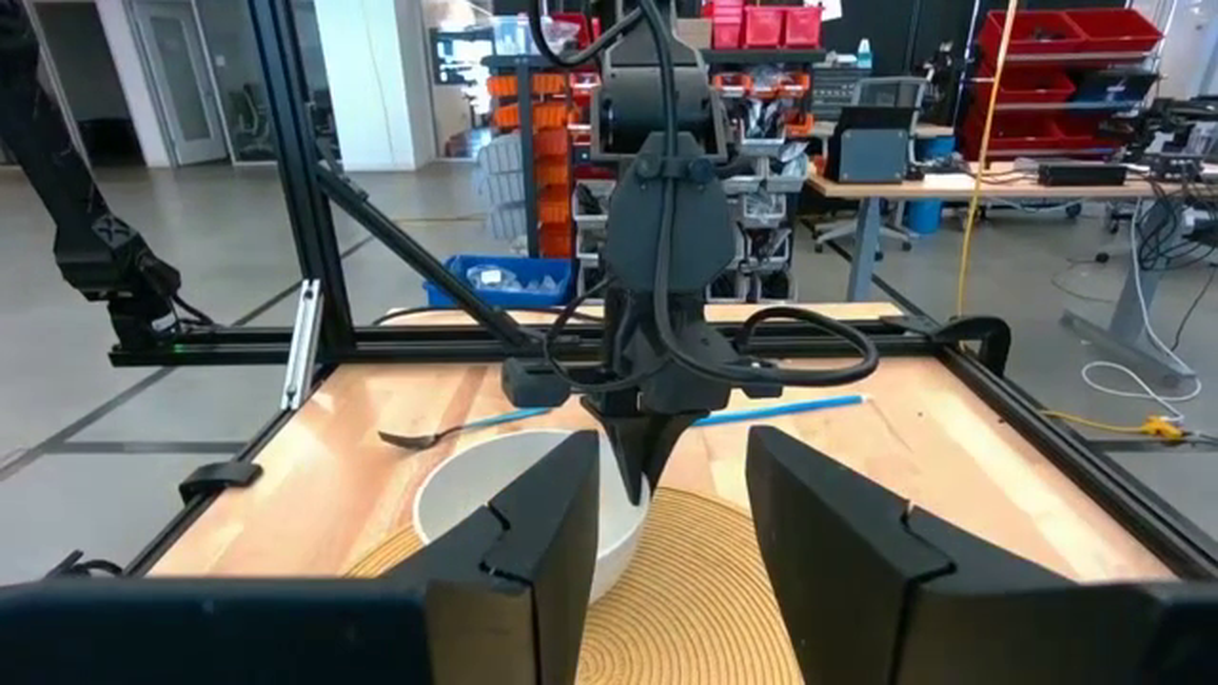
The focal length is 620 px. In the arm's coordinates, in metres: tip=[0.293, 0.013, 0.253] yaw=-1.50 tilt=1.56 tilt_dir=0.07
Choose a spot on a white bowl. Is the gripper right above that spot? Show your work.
White bowl: pixel (476, 474)
Spot straight below the gripper: below the image
Error right in the image ≈ -0.116 m
Error up in the image ≈ 0.287 m
Image right, in the arm's axes = (cos(yaw), sin(yaw)) = (cos(-1.50), sin(-1.50)) = (0.071, -0.997)
Image up, in the arm's axes = (-sin(yaw), cos(yaw)) = (0.997, 0.071)
Move = error right × image right + error up × image up = -0.116 × (0.071, -0.997) + 0.287 × (0.997, 0.071) = (0.278, 0.136) m
New position = tip + move = (0.293, 0.013) + (0.278, 0.136) = (0.571, 0.149) m
Length of the move = √(0.278² + 0.136²) = 0.309 m
Lined up (within 0.02 m)? 0.309 ≥ 0.02, so no
